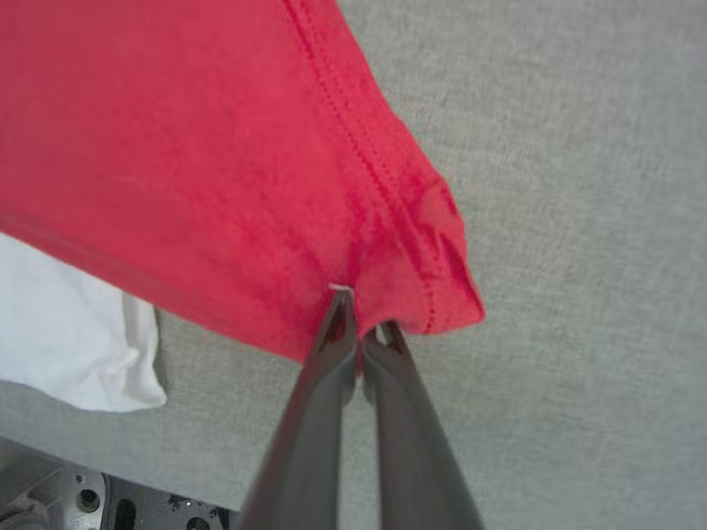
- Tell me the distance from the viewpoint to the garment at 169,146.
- About 12.4 centimeters from the camera.
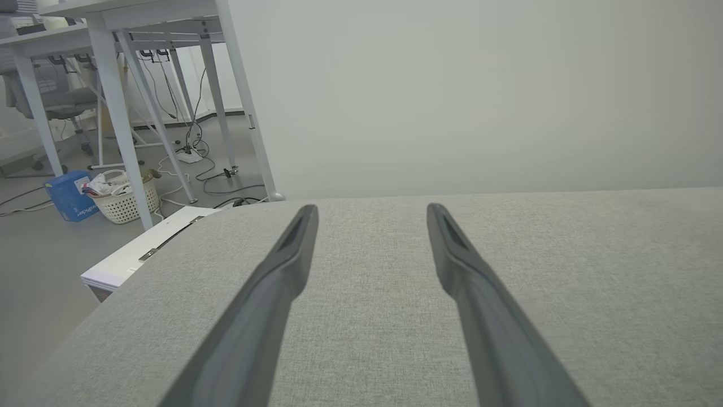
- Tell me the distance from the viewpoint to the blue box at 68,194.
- About 121.8 centimeters from the camera.
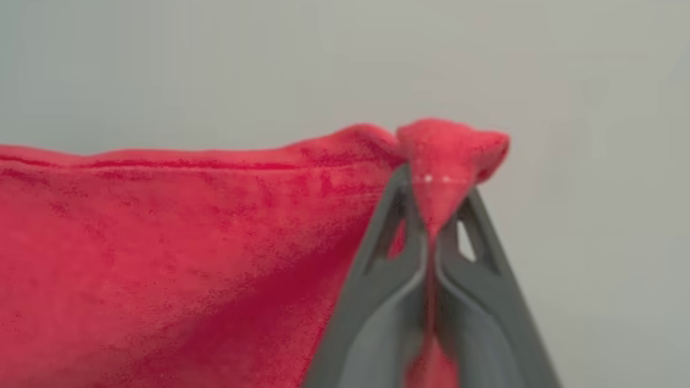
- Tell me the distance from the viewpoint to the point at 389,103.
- About 41.7 centimeters from the camera.
